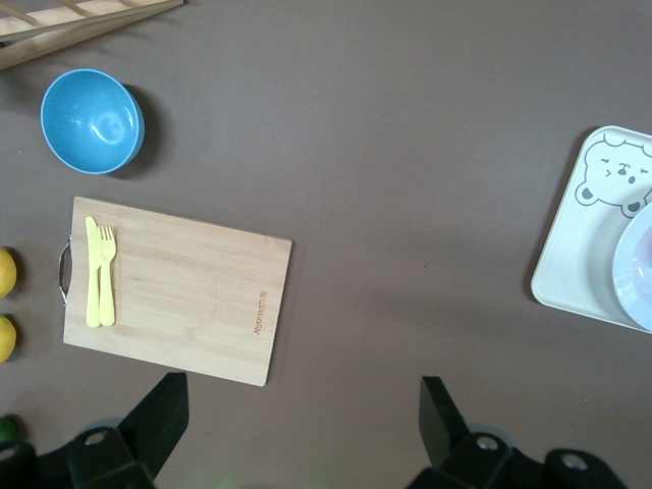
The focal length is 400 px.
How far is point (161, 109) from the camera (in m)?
0.560
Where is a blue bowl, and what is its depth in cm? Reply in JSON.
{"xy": [92, 117], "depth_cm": 54.8}
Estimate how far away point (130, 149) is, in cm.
54.7
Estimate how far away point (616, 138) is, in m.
0.540
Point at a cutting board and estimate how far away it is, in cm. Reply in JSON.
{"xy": [198, 285], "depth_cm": 59.0}
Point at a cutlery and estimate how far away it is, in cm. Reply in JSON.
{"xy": [107, 241], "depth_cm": 58.1}
